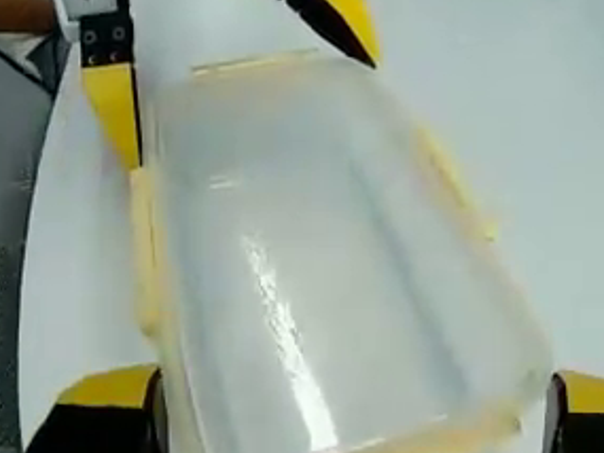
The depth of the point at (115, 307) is 0.20 metres.
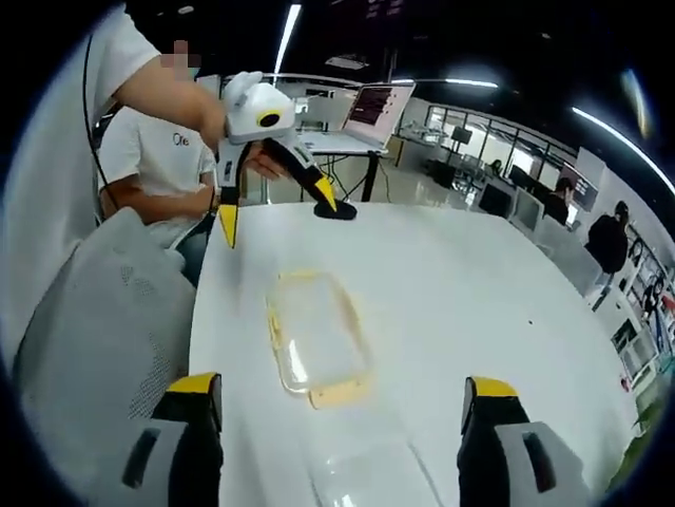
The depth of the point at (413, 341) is 0.28 metres.
